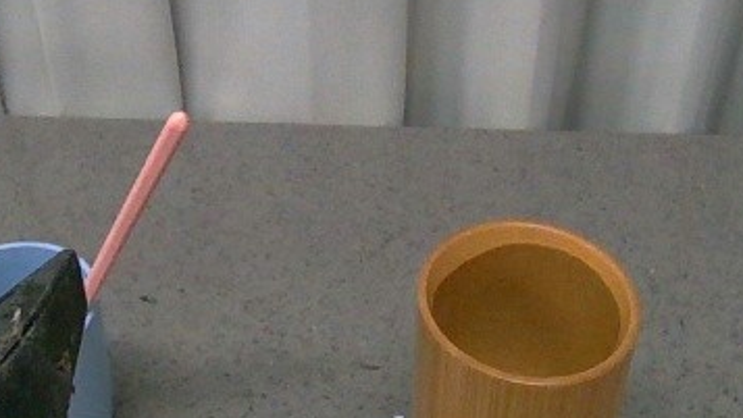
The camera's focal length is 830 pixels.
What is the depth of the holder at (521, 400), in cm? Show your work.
Physical size ≈ 7.7 cm
Edges: (413, 395), (621, 403)
Apparent size = √((621 − 413)² + (403 − 395)²) = 208 px
Depth = focal length × physical size / apparent size = 830 × 7.7 / 208 = 30.7 cm
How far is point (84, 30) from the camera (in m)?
0.60
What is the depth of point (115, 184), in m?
0.57
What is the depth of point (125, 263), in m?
0.51
